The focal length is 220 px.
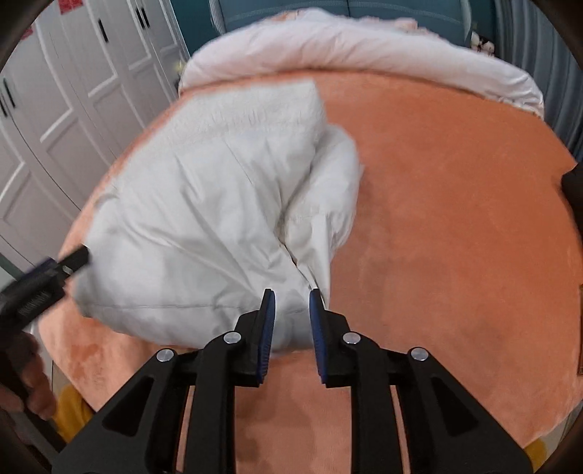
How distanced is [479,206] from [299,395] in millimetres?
291

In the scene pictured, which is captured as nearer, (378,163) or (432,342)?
(432,342)

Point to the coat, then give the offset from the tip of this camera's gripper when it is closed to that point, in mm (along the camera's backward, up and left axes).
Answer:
(204, 204), offset (-34, 63, 68)

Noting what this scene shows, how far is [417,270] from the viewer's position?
0.604ft

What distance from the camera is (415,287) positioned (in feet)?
0.576

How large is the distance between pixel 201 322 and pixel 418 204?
9.69 inches

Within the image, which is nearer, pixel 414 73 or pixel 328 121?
pixel 328 121

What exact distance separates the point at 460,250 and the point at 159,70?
2.096 meters

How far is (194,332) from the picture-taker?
5.44 inches

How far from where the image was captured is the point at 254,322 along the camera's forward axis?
88mm

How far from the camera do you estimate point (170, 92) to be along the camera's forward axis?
1.388 meters

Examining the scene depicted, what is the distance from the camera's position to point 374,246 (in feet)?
0.681

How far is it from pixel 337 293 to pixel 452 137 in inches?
14.01

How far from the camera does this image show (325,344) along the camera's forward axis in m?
0.076

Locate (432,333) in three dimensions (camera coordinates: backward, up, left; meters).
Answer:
(-0.149, -0.080, -0.119)

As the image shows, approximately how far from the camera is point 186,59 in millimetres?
1383

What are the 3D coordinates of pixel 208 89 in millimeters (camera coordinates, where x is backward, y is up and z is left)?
(-701, 587, 326)

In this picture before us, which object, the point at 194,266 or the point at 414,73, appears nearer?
the point at 194,266
